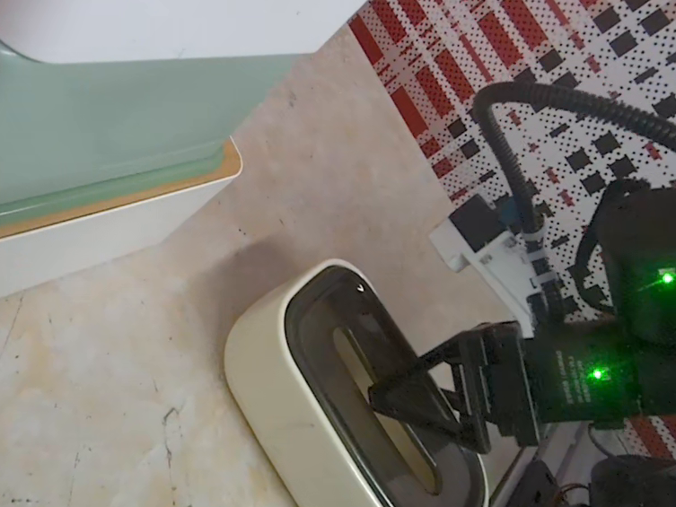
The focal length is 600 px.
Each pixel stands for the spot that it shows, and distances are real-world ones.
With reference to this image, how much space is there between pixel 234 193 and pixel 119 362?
0.184 metres

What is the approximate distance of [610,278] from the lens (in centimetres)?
34.8

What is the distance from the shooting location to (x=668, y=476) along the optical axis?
488 millimetres

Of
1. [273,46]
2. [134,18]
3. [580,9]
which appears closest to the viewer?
[134,18]

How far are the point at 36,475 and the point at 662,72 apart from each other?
0.685 meters

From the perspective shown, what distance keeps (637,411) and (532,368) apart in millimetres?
57

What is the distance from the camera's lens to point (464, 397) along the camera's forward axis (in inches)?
15.29

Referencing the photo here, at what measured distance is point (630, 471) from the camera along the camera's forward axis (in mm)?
496

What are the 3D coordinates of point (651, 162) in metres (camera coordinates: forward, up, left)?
(0.715, 0.096, -0.331)

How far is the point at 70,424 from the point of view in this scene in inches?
13.01

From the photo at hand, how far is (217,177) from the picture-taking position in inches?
13.95

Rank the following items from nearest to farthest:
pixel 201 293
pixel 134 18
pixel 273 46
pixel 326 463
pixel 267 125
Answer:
pixel 134 18 → pixel 273 46 → pixel 326 463 → pixel 201 293 → pixel 267 125

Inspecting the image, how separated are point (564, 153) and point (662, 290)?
1.505 ft

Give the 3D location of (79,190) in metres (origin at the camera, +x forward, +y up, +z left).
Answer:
(0.273, 0.028, 0.125)

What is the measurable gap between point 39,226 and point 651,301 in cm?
30.1

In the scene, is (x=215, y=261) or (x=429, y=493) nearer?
(x=429, y=493)

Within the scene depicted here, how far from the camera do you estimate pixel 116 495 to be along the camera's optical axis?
0.335 m

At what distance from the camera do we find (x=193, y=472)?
377 millimetres

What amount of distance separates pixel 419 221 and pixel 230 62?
1.549 feet

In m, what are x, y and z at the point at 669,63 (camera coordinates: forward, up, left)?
(0.679, 0.189, -0.336)

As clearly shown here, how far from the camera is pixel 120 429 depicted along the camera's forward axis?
1.157ft

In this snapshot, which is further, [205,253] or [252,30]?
[205,253]

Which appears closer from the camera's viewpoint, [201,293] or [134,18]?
[134,18]
